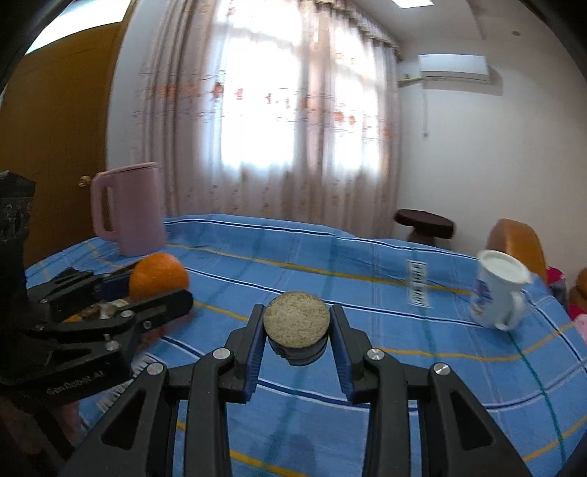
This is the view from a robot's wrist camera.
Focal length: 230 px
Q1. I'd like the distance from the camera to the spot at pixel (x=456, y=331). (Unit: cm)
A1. 24.5

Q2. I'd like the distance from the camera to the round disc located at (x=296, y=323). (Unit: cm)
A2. 10.4

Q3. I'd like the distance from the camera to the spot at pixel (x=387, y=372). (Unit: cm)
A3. 6.6

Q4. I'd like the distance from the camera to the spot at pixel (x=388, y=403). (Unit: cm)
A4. 5.2

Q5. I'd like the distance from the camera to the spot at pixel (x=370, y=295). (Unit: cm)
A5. 33.3

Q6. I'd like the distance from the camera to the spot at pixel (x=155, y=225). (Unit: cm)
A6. 46.9

